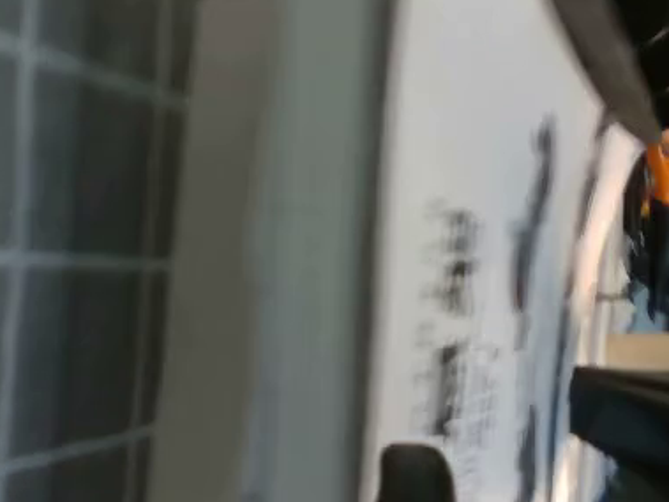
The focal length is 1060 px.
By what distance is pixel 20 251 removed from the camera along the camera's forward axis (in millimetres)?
221

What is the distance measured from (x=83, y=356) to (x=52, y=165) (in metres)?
0.04

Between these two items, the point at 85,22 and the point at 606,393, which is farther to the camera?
the point at 606,393

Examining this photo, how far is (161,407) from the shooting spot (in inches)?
10.37

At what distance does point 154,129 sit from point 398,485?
0.18 m

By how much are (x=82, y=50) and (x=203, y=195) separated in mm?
46

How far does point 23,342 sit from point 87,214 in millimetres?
35

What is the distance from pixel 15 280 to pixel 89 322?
28 millimetres

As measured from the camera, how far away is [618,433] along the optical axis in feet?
1.39

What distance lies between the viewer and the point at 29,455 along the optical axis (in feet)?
0.74

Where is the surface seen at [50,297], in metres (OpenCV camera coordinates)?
(-0.062, 0.010, 0.230)

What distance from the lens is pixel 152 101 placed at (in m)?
0.27

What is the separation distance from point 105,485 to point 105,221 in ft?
0.20

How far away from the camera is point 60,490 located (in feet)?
0.77

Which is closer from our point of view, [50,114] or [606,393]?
[50,114]

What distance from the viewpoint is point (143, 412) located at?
26.6cm

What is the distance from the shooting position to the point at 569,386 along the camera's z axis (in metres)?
0.43

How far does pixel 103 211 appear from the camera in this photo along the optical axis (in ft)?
0.81

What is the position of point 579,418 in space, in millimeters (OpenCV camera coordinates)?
(98, 67, 430)

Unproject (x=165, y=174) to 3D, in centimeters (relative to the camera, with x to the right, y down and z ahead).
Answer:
(-4.3, -2.0, 27.0)
